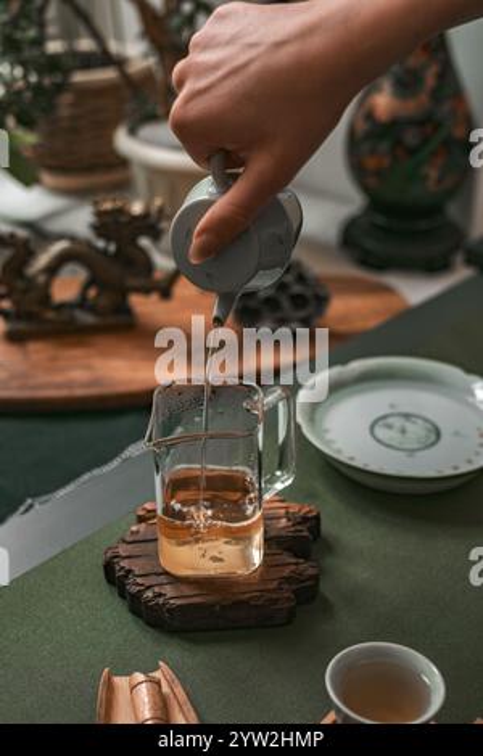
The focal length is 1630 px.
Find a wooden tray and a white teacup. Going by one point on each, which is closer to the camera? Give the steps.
Wooden tray: pixel (221, 594), depth: about 106.0 cm
White teacup: pixel (383, 686), depth: about 94.6 cm
Compare the depths: 94.6 < 106.0
Closer to the camera: white teacup
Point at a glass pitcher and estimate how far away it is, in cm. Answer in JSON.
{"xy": [218, 473], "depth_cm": 108.9}
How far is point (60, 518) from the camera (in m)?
1.165
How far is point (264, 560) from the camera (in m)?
1.091
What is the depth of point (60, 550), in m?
1.122
